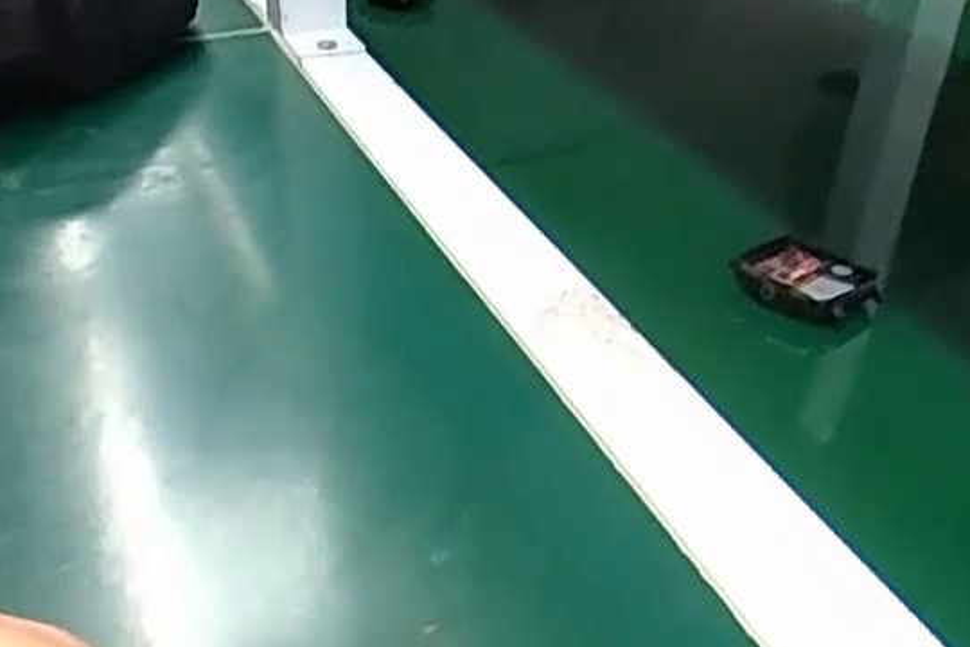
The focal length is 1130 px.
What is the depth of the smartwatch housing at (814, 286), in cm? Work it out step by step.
Edges: (738, 255), (872, 309)
Physical size ≈ 5.3 cm
Size in the image = √((872 − 738)² + (309 − 255)²) = 144 px
Distance from the camera = focal length × physical size / size in the image = 1130 × 5.3 / 144 = 41.6 cm
